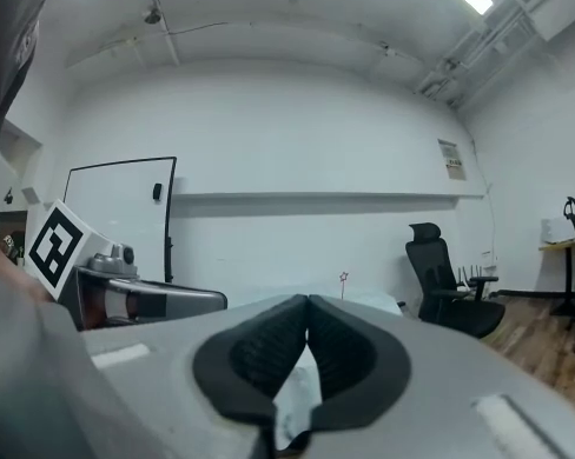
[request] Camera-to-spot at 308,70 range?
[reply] 4.9 feet
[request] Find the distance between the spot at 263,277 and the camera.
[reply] 4.7 feet
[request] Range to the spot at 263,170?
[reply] 4.4 feet
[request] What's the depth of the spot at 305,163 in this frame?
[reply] 4.5 feet
